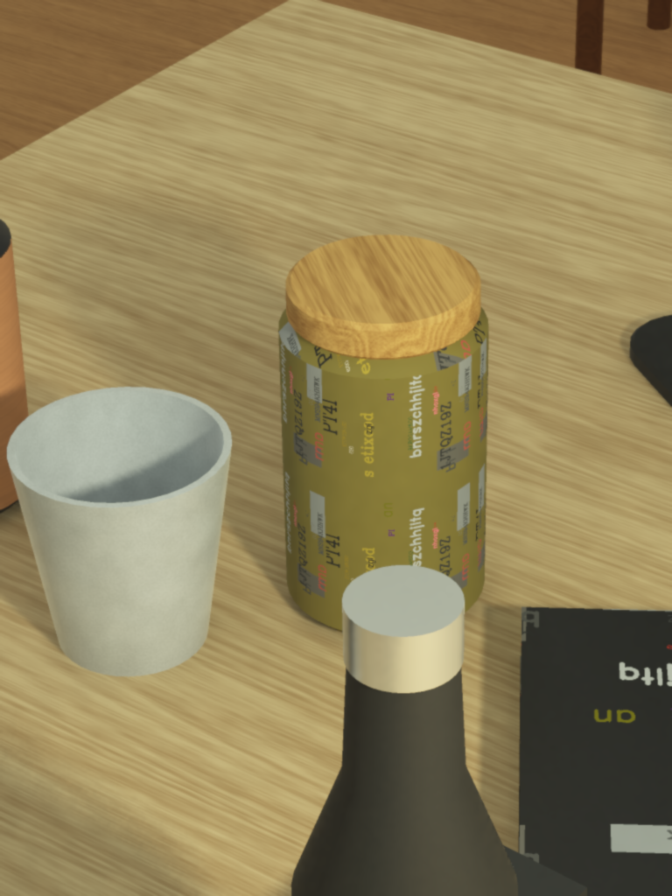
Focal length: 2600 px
Q1. Okay, the cup at (x=124, y=554) versus the point at (x=495, y=307): which one's closer to the camera? Format: JSON
A1. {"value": "cup at (x=124, y=554)"}

Q2. Estimate the true distance between the cup at (x=124, y=554) and the jar at (x=382, y=416). Report lengths in inches. Format: JSON
A2. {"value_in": 4.2}

Q3. Find the distance between the point at (x=10, y=539) and the point at (x=332, y=532). Report lengths in inches. Format: JSON
A3. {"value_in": 6.3}

